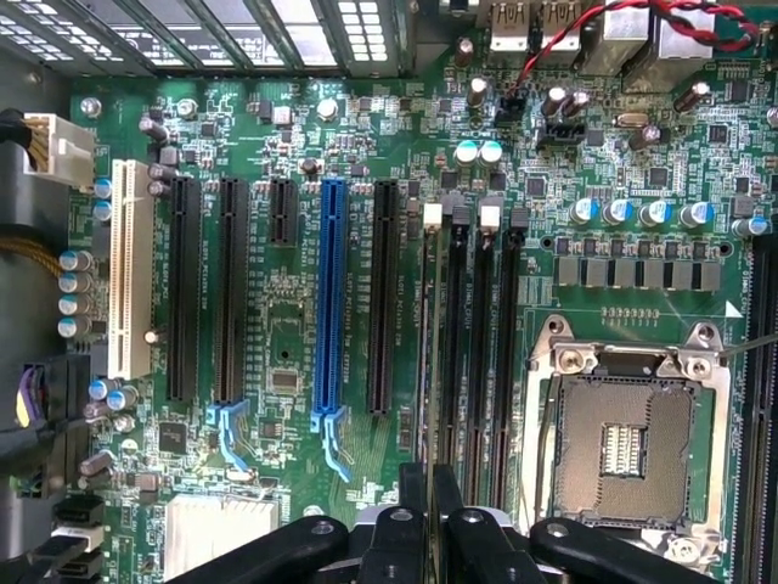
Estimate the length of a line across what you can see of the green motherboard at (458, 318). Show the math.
Physical size ≈ 23.6 cm
Opposite edges: (151, 320), (744, 317)
Apparent size = √((744 − 151)² + (320 − 317)²) = 593 px
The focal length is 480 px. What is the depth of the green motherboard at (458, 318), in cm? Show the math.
Depth = focal length × physical size / apparent size = 480 × 23.6 / 593 = 19.1 cm
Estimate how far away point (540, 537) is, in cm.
10.3
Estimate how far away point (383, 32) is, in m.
0.157
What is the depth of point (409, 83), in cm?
19.0
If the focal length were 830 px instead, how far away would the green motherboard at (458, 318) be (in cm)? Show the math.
Depth = focal length × physical size / apparent size = 830 × 23.6 / 593 = 33.0 cm
